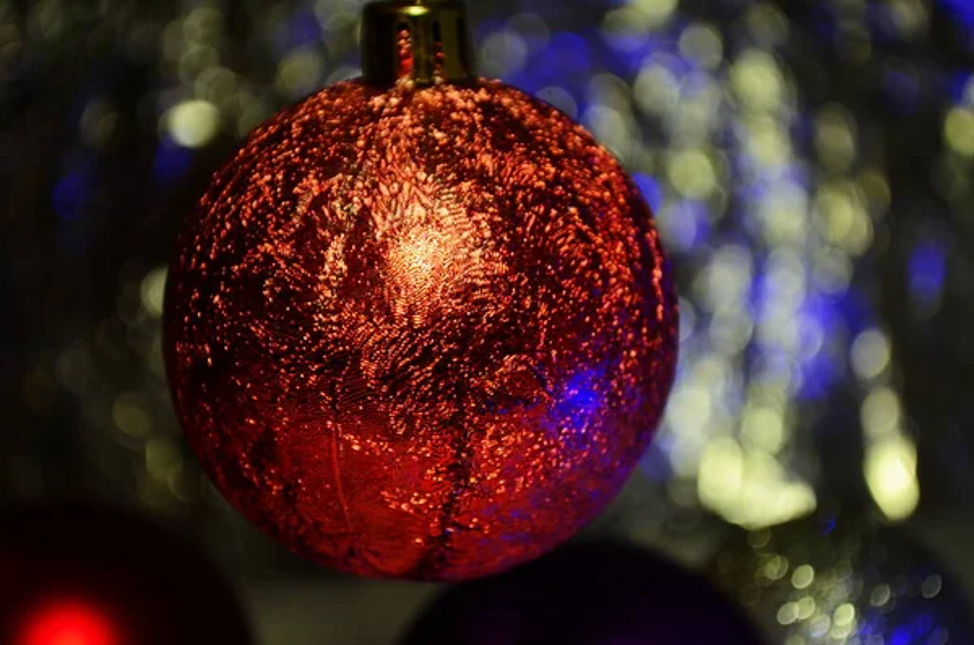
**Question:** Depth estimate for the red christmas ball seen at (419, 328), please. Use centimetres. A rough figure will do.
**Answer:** About 23 cm.

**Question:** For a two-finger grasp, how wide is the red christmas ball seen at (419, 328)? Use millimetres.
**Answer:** About 60 mm.

